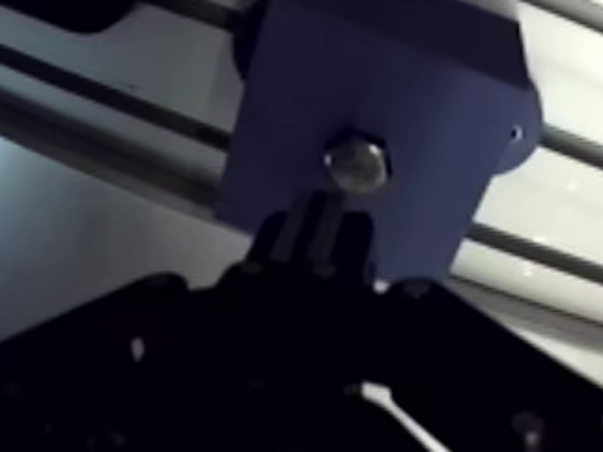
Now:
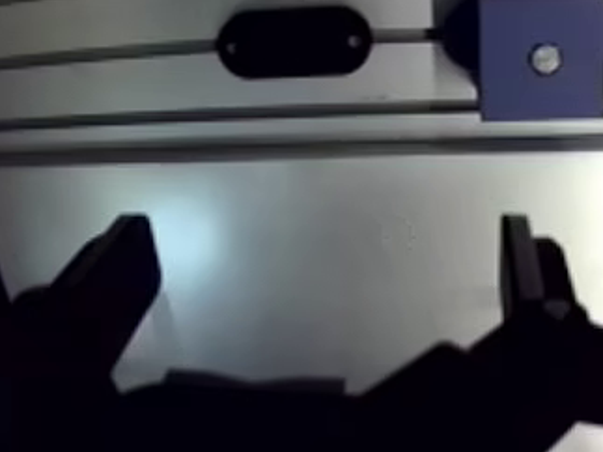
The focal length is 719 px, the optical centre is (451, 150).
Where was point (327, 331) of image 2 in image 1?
hidden
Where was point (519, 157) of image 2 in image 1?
hidden
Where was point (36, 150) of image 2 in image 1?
out of view
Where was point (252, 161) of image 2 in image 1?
out of view
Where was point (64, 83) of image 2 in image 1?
out of view
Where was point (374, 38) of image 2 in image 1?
out of view
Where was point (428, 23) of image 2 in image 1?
out of view
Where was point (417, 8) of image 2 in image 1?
out of view
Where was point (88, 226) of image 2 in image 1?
out of view
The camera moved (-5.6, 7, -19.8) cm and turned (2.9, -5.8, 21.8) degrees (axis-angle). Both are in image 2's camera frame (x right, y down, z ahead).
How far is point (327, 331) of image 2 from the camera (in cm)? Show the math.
Match in image 1: hidden, so can't triangulate
Estimated depth ~ 54.4 cm
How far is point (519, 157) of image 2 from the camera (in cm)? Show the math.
Match in image 1: hidden, so can't triangulate
Estimated depth ~ 49.2 cm
